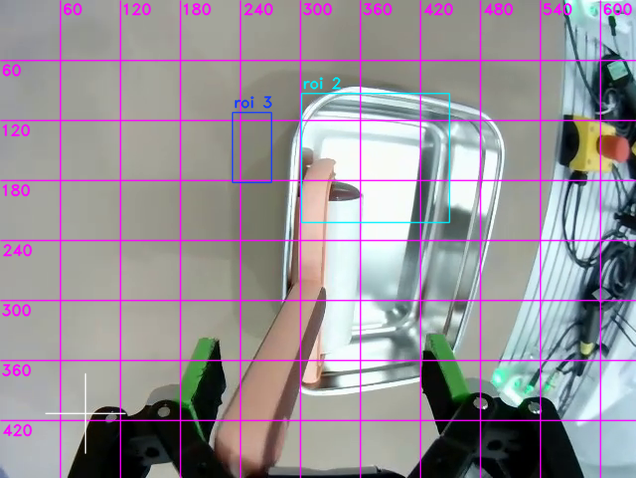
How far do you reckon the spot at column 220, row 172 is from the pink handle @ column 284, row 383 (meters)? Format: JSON {"answer_m": 0.14}
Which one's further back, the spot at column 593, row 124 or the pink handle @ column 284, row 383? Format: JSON {"answer": "spot at column 593, row 124"}
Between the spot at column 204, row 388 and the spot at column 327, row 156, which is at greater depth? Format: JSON {"answer": "spot at column 327, row 156"}
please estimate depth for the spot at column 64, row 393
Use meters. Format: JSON {"answer_m": 0.24}
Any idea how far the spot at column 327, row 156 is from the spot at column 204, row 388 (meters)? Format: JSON {"answer_m": 0.16}
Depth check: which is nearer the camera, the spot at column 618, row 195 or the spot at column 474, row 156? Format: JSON {"answer": "spot at column 474, row 156"}
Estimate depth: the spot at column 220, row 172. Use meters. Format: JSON {"answer_m": 0.21}
